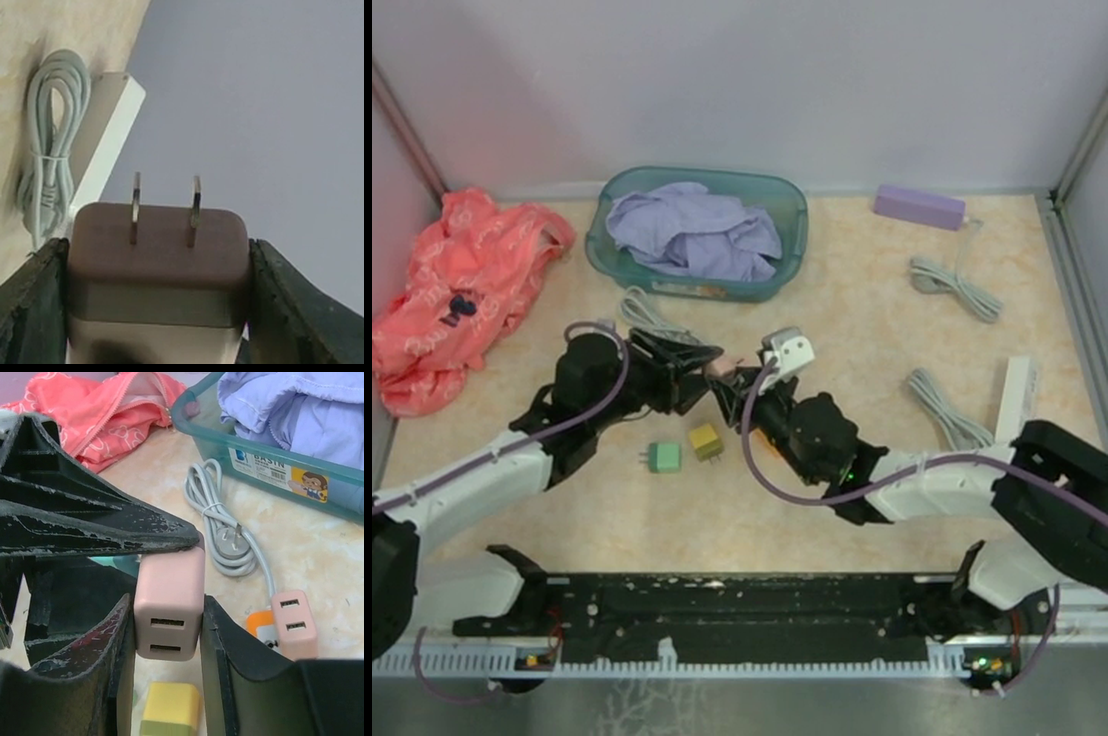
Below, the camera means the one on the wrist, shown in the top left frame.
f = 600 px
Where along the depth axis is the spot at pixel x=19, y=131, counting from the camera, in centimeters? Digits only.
48.2

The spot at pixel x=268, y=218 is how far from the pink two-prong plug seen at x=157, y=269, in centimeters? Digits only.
66.2

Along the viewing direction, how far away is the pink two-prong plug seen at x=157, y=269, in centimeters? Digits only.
12.5

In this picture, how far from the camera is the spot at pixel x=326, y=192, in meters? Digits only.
0.769

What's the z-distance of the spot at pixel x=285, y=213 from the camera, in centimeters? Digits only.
77.4

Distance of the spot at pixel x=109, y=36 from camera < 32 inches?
Yes.

